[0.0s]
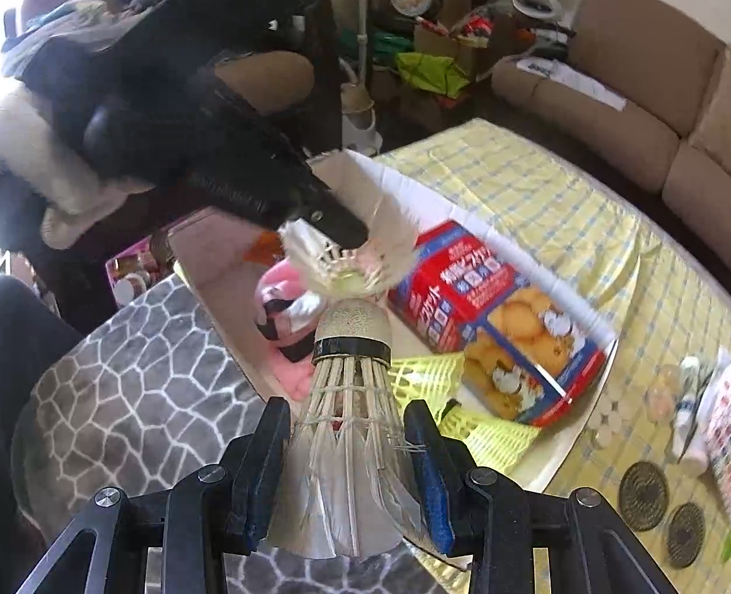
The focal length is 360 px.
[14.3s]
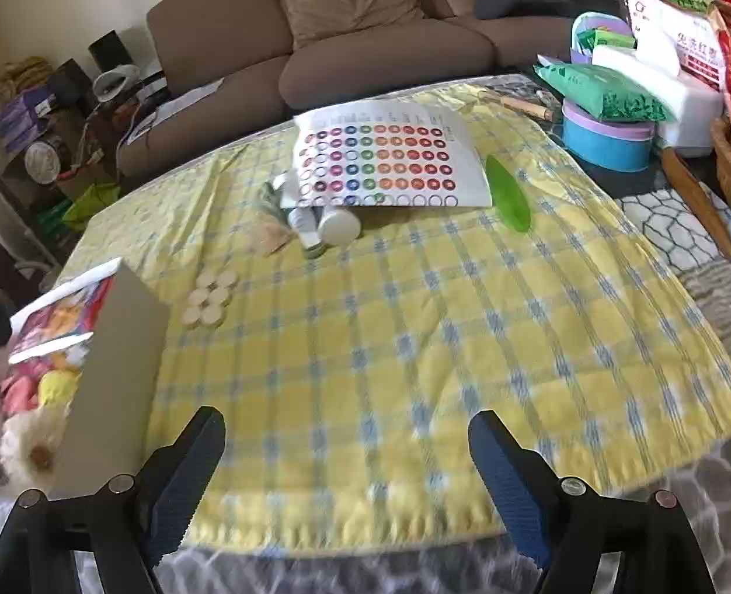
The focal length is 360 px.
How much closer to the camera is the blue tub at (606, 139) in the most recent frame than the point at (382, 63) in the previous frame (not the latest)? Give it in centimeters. 102.4 centimeters
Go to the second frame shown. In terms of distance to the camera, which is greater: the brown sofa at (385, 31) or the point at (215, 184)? the brown sofa at (385, 31)
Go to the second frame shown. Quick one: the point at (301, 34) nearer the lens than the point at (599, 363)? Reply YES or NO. NO
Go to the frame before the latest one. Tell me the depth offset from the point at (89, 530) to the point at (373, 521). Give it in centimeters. 2.9 centimeters
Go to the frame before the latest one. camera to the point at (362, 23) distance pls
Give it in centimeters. 94.9 centimeters
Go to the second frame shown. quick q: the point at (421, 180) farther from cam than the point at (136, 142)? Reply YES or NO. NO
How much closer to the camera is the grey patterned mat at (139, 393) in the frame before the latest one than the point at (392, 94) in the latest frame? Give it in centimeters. 25.2 centimeters
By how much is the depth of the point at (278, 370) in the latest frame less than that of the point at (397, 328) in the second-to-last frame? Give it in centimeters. 6.1 centimeters
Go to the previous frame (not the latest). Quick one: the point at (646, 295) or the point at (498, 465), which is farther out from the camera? the point at (646, 295)
